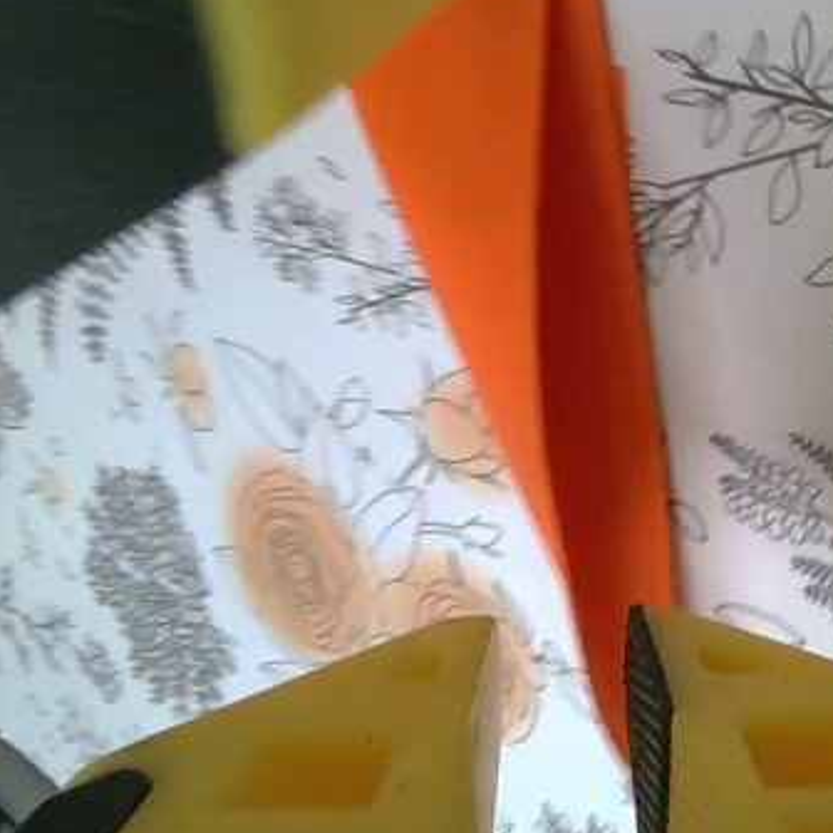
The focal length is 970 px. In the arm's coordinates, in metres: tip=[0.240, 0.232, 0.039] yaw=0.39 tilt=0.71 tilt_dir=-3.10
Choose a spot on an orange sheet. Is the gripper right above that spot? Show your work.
Orange sheet: pixel (492, 112)
Spot straight below the gripper: (726, 537)
Offset right in the picture ≈ -0.032 m
Offset up in the picture ≈ 0.050 m
Picture right, in the arm's axes = (cos(yaw), sin(yaw)) = (cos(0.39), sin(0.39)) = (0.925, 0.380)
Picture up, in the arm's axes = (-sin(yaw), cos(yaw)) = (-0.380, 0.925)
Move = offset right · picture right + offset up · picture up = -0.032 · (0.925, 0.380) + 0.050 · (-0.380, 0.925) = (-0.049, 0.034) m
Goal = tip + move = (0.240, 0.232) + (-0.049, 0.034) = (0.191, 0.266) m
Length of the move = √((-0.049)² + 0.034²) = 0.060 m
Lined up (within 0.02 m)? 0.060 ≥ 0.02, so no
